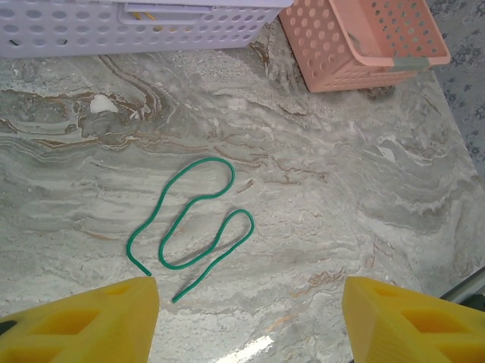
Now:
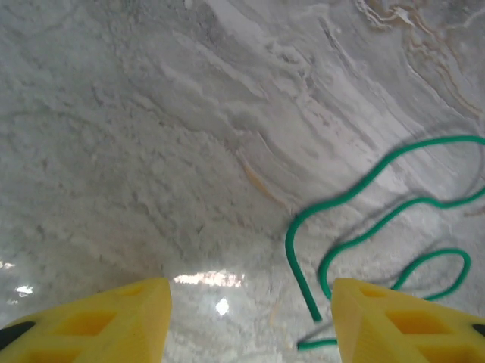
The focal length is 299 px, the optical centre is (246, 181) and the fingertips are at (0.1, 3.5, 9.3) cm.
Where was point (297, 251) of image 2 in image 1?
[139, 255]
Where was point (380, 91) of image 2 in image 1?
[139, 170]
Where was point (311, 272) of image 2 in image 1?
[156, 261]
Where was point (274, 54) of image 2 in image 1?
[76, 185]
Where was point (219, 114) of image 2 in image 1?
[64, 219]
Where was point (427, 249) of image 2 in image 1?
[224, 219]
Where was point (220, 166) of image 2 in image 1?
[77, 238]
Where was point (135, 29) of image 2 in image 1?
[13, 209]
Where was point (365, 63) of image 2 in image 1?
[123, 164]
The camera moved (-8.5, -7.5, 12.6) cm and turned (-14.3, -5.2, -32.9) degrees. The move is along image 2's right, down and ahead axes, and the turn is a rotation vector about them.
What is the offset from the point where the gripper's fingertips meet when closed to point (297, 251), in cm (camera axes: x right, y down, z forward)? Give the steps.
Same point in image 1: (139, 255)
Lens distortion: small
Corrected for the turn = (139, 255) rotated by (14.3, 5.2, 32.9) degrees = (166, 122)
Parallax in x = 166 - 297 = -131 px
Pixels from centre = 166 - 246 = -80 px
Depth = (focal length × move right - pixels from centre × move ahead) / parallax = (299 × (-8.5) - (-80) × 12.6) / (-131) = (-2541.5 - (-1008)) / (-131) = -1533.5 / (-131) = 11.7 cm
Right of the camera = (x - centre x) × depth / focal length = (297 - 246) × 11.7 / 299 = 2.0 cm
Down from the camera = (y - centre y) × depth / focal length = (251 - 181) × 11.7 / 299 = 2.7 cm
From the fingertips = (right, down, depth) - fingertips = (2.0, 2.7, 11.7) - (0.1, 3.5, 9.3) = (1.9, -0.8, 2.4) cm
Is that point where the fingertips would close? no
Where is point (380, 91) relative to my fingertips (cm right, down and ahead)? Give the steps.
Same point in image 1: (139, 170)
Lens distortion: small
Corrected for the turn = (139, 170) rotated by (14.3, 5.2, 32.9) degrees = (207, 46)
Parallax in x = 207 - 380 = -173 px
Pixels from centre = 207 - 246 = -39 px
Depth = (focal length × move right - pixels from centre × move ahead) / parallax = (299 × (-8.5) - (-39) × 12.6) / (-173) = (-2541.5 - (-491.4)) / (-173) = -2050.1 / (-173) = 11.9 cm
Right of the camera = (x - centre x) × depth / focal length = (380 - 246) × 11.9 / 299 = 5.3 cm
Down from the camera = (y - centre y) × depth / focal length = (91 - 181) × 11.9 / 299 = -3.6 cm
From the fingertips = (right, down, depth) - fingertips = (5.3, -3.6, 11.9) - (0.1, 3.5, 9.3) = (5.2, -7.1, 2.6) cm
Is that point where the fingertips would close? no
